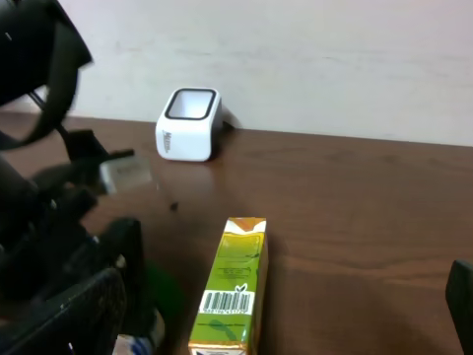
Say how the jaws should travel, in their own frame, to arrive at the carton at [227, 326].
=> left 3.4 centimetres, down 10.2 centimetres, forward 7.5 centimetres
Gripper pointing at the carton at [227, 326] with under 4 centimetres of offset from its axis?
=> nope
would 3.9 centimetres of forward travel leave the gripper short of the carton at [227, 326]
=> yep
